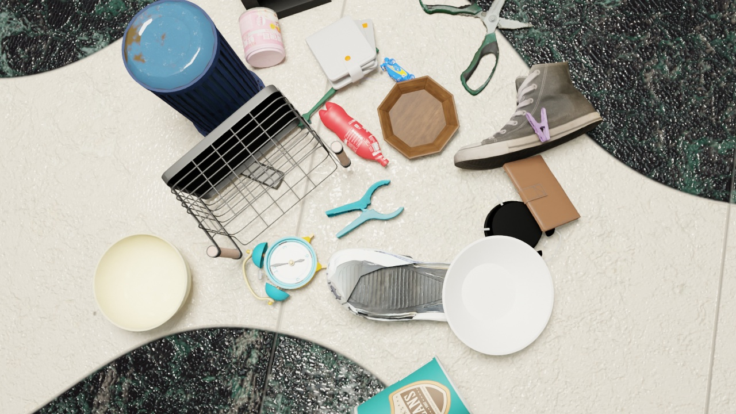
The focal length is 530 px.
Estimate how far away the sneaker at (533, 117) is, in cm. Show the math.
Edges: (454, 165), (586, 98)
Physical size across the view ≈ 23.1 cm
Apparent size = √((586 - 454)² + (165 - 98)²) = 148 px
Depth = focal length · physical size / apparent size = 530 · 23.1 / 148 = 82.7 cm
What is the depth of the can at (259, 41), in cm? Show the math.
Edges: (255, 7), (267, 67)
Physical size across the view ≈ 10.3 cm
Apparent size = √((267 - 255)² + (67 - 7)²) = 61 px
Depth = focal length · physical size / apparent size = 530 · 10.3 / 61 = 89.5 cm
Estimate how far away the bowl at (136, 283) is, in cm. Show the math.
Edges: (93, 283), (191, 283)
Physical size across the view ≈ 15.7 cm
Apparent size = 191 - 93 = 98 px
Depth = focal length · physical size / apparent size = 530 · 15.7 / 98 = 84.9 cm
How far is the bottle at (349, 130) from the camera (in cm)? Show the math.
Edges: (324, 107), (387, 165)
Physical size across the view ≈ 13.9 cm
Apparent size = √((387 - 324)² + (165 - 107)²) = 86 px
Depth = focal length · physical size / apparent size = 530 · 13.9 / 86 = 85.7 cm
